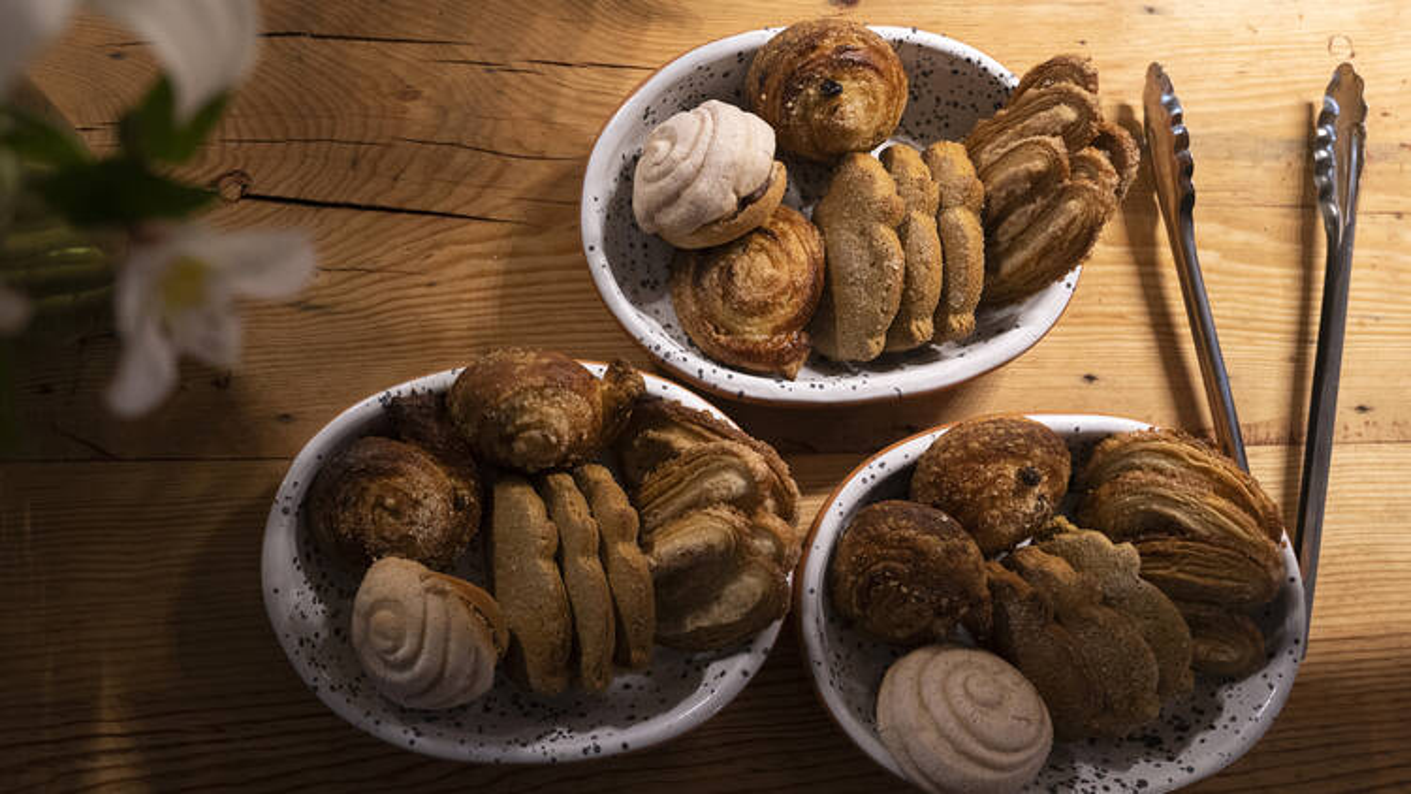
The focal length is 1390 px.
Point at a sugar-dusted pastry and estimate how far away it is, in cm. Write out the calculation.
Position in the image: (529, 586)
Edge pixels: (510, 475), (548, 693)
Size in pixels = √((548 − 510)² + (693 − 475)²) = 221 px
Actual size ≈ 9.1 cm
Distance from the camera = focal length × actual size ÷ size in pixels = 1390 × 9.1 ÷ 221 = 57.2 cm
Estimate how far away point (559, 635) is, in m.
0.564
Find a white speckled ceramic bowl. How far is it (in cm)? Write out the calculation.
Position in the image: (507, 706)
Edge pixels: (266, 559), (695, 725)
Size in pixels = √((695 − 266)² + (725 − 559)²) = 460 px
Actual size ≈ 19.3 cm
Distance from the camera = focal length × actual size ÷ size in pixels = 1390 × 19.3 ÷ 460 = 58.3 cm
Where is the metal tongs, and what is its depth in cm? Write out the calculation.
Position in the image: (1334, 285)
Edge pixels: (1159, 64), (1306, 651)
Size in pixels = √((1306 − 1159)² + (651 − 64)²) = 605 px
Actual size ≈ 32.4 cm
Distance from the camera = focal length × actual size ÷ size in pixels = 1390 × 32.4 ÷ 605 = 74.4 cm
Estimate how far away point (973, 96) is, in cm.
73.2
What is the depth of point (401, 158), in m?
0.707
